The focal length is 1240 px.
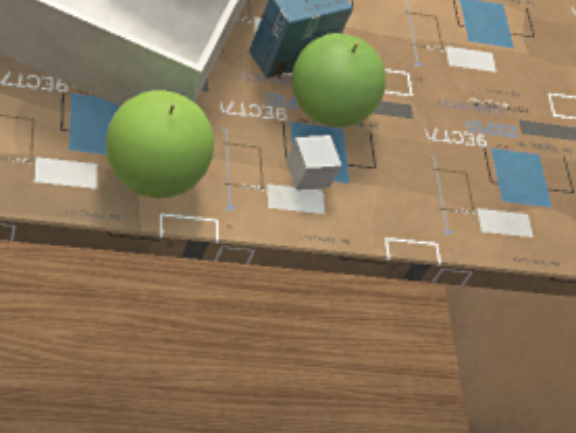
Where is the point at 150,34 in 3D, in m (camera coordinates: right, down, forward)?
(-0.116, -0.153, 1.044)

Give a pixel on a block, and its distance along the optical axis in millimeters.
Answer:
[312,163], 978 millimeters

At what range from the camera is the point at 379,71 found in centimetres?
100.9

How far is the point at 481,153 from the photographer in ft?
3.542

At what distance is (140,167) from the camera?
0.900 meters

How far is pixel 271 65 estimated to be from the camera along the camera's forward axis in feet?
3.423

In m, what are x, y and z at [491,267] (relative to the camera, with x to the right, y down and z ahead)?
(0.165, 0.041, 1.009)

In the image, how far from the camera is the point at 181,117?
907 millimetres

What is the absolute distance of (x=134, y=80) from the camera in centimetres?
96.7

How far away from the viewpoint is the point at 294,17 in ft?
3.302

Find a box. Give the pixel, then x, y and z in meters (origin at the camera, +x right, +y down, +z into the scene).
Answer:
(298, 26), at (0.008, -0.155, 1.013)

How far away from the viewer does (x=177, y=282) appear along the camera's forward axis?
1831mm
